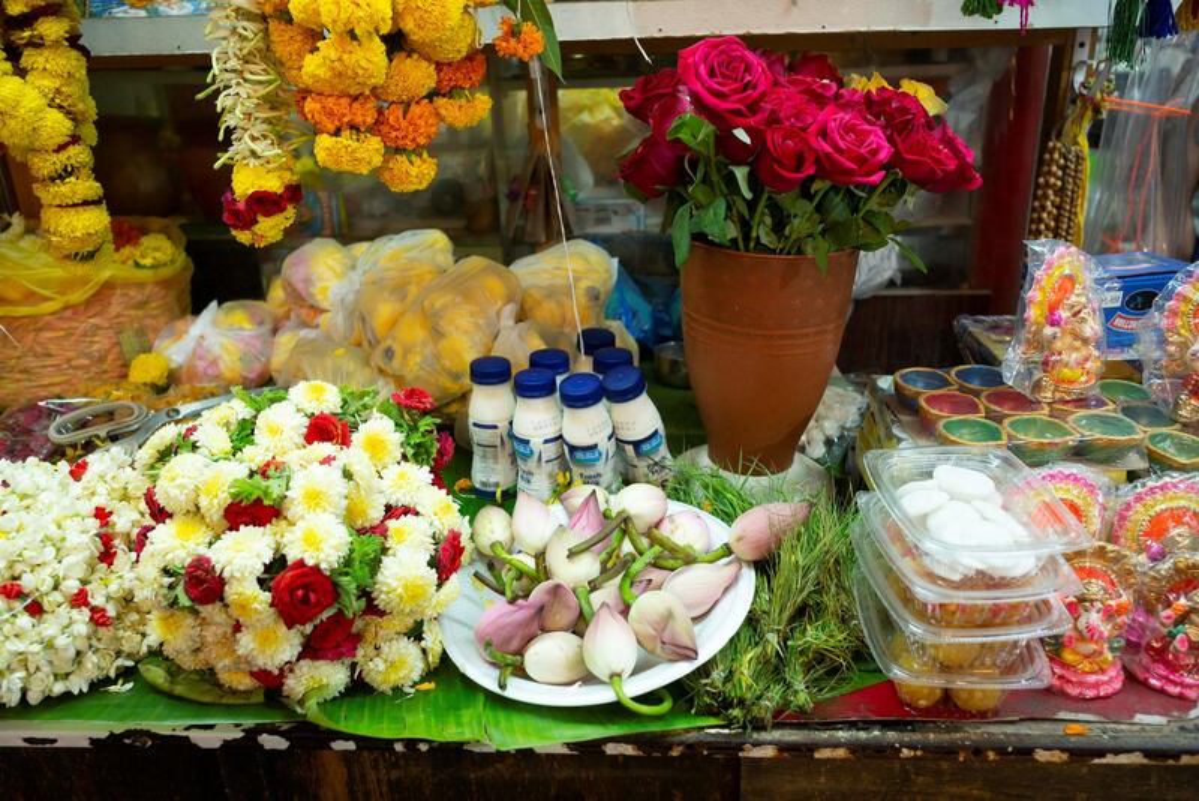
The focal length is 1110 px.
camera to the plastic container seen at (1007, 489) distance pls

0.873 m

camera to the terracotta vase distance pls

0.984 m

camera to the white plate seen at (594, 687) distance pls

0.831 m

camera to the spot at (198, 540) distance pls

0.803 m

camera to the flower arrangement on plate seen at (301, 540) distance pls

0.784 m

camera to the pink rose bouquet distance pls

0.866 m

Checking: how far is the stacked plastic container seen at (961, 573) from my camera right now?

0.790 m

